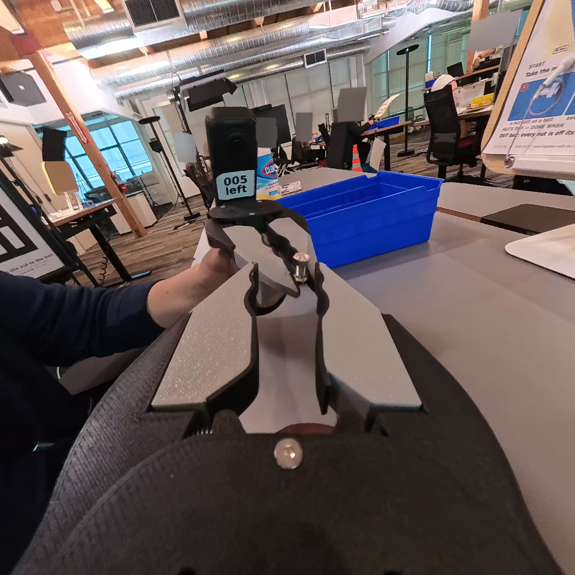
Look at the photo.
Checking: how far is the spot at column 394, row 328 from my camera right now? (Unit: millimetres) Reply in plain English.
Looking through the camera, the spot at column 394, row 328 is about 87 millimetres away.
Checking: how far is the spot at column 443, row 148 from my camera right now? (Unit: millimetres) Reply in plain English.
Looking through the camera, the spot at column 443, row 148 is about 2459 millimetres away.
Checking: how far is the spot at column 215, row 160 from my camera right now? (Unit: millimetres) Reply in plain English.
Looking through the camera, the spot at column 215, row 160 is about 222 millimetres away.
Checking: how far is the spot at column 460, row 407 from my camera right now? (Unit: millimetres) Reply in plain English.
Looking through the camera, the spot at column 460, row 407 is about 62 millimetres away.
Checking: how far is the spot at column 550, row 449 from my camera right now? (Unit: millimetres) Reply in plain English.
Looking through the camera, the spot at column 550, row 449 is about 159 millimetres away.
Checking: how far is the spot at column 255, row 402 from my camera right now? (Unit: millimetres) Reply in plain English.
Looking through the camera, the spot at column 255, row 402 is about 240 millimetres away.
